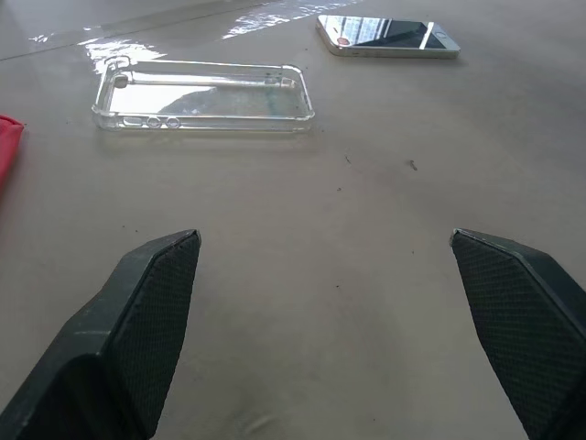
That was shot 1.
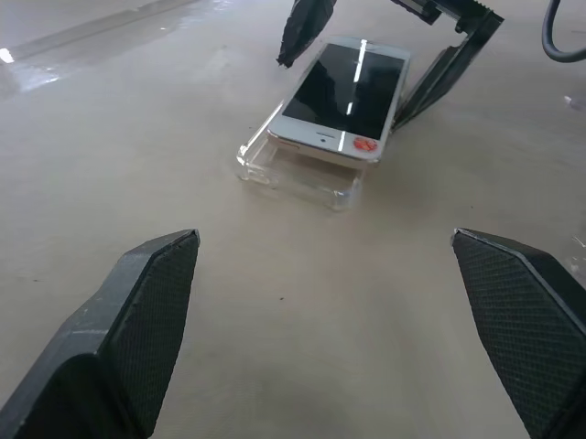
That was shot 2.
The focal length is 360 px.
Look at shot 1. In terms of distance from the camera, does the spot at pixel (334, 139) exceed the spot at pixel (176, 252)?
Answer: Yes.
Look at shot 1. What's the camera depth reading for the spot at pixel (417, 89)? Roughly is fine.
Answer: 10 inches.
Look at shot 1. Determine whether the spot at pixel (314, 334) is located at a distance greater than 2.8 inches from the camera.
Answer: Yes.
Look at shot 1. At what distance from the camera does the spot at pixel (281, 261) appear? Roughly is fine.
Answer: 6 inches.
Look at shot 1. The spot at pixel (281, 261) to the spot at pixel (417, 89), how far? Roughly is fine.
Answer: 7 inches.
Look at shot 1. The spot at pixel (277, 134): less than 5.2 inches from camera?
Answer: No.
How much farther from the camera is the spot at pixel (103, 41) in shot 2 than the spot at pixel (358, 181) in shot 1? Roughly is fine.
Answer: 2 inches.
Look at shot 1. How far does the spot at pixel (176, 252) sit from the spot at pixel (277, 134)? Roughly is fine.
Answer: 5 inches.
